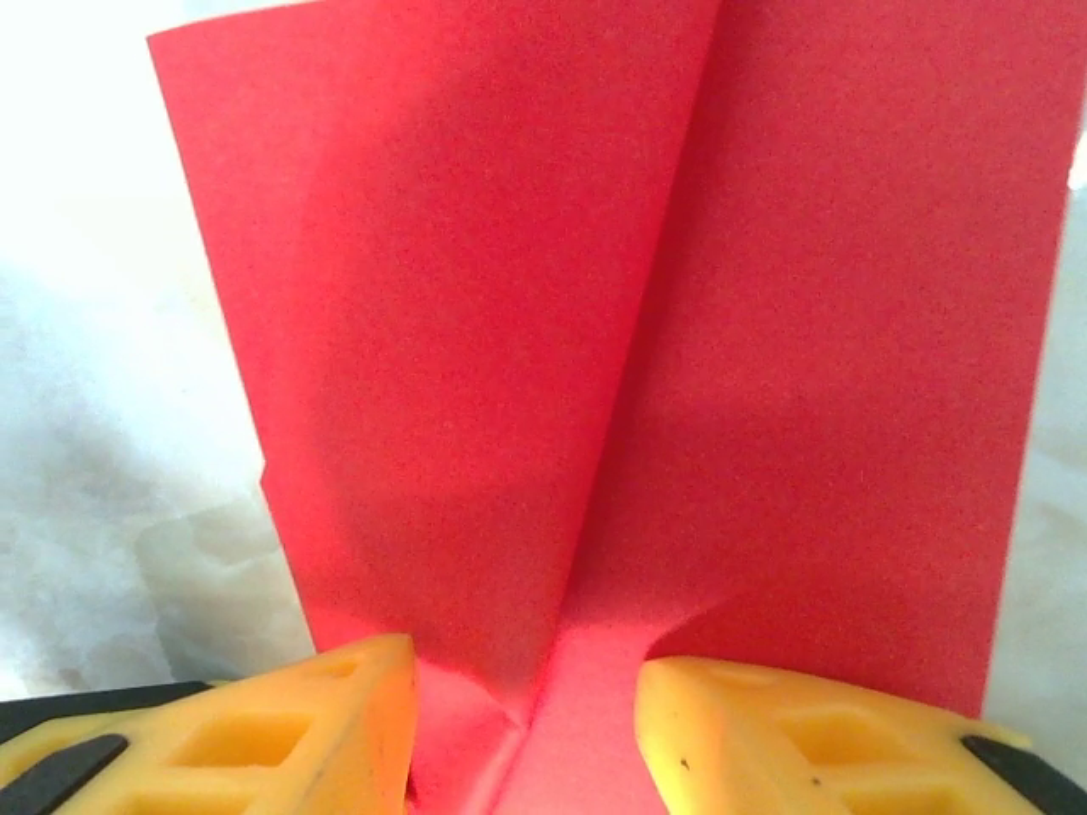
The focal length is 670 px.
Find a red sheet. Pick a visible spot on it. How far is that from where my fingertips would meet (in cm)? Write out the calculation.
Where the fingertips would meet: pixel (548, 666), depth: about 9.3 cm
Red sheet: pixel (636, 309), depth: about 6.6 cm
Ahead = object depth - fingertip depth = 6.6 - 9.3 = -2.7 cm
Right of the fingertips: about 0.8 cm
Down from the fingertips: about -4.6 cm
Straight-line distance = sqrt(ahead^2 + right^2 + down^2) = sqrt((-2.7)^2 + 0.8^2 + (-4.6)^2) = 5.4 cm
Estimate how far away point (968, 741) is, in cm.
6.2
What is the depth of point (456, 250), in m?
0.071
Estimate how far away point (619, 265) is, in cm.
6.5
